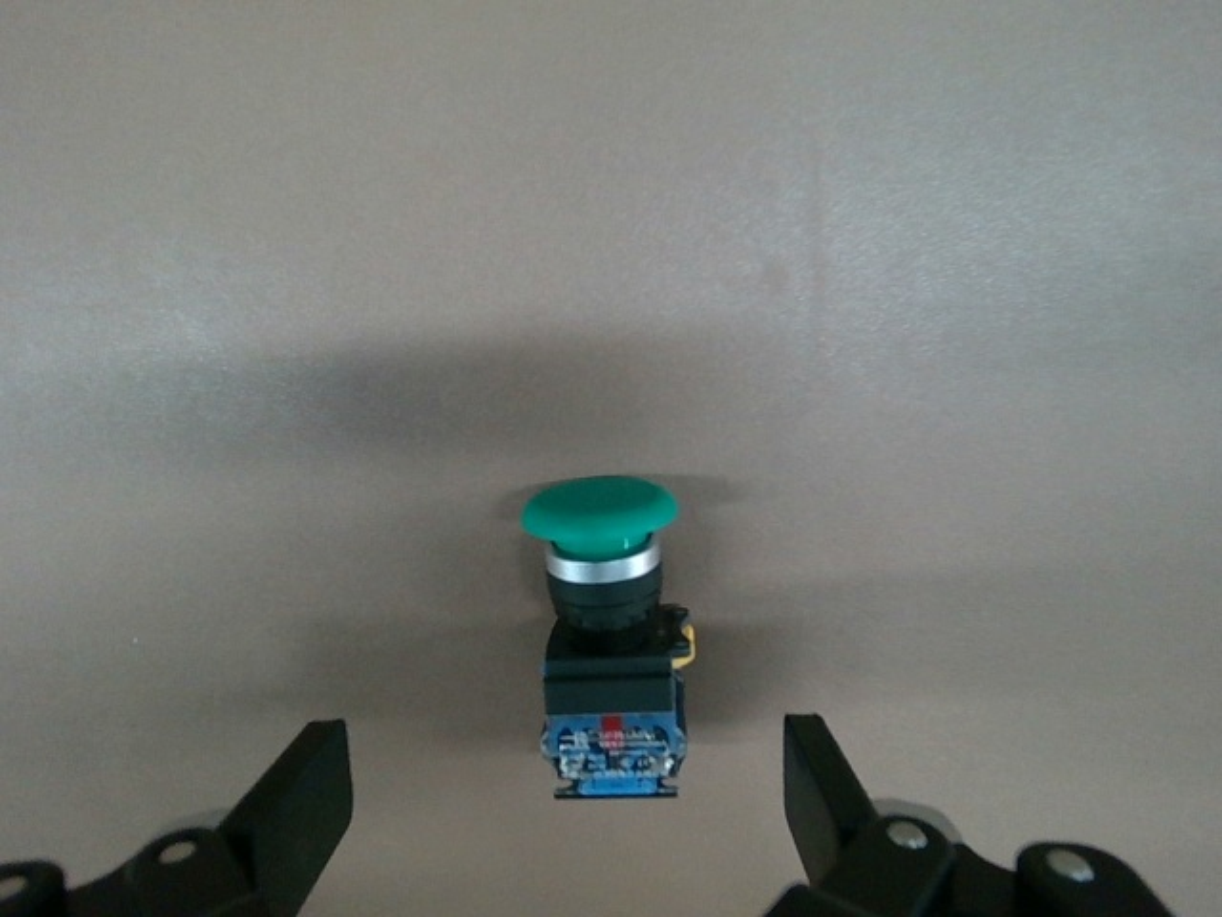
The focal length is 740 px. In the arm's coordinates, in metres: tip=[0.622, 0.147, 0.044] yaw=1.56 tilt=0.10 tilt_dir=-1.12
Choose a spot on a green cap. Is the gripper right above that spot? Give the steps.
Green cap: pixel (596, 516)
Going straight down, the gripper lands at: (573, 709)
Gap right in the picture ~ 0.006 m
Gap up in the picture ~ 0.045 m
Picture right, in the arm's axes = (cos(yaw), sin(yaw)) = (cos(1.56), sin(1.56)) = (0.011, 1.000)
Picture up, in the arm's axes = (-sin(yaw), cos(yaw)) = (-1.000, 0.011)
Move = gap right * picture right + gap up * picture up = 0.006 * (0.011, 1.000) + 0.045 * (-1.000, 0.011) = (-0.045, 0.006) m
Target = tip + move = (0.622, 0.147) + (-0.045, 0.006) = (0.577, 0.153) m
Length of the move = sqrt((-0.045)**2 + 0.006**2) = 0.045 m
Lined up (within 0.02 m)? 0.045 >= 0.02, so no
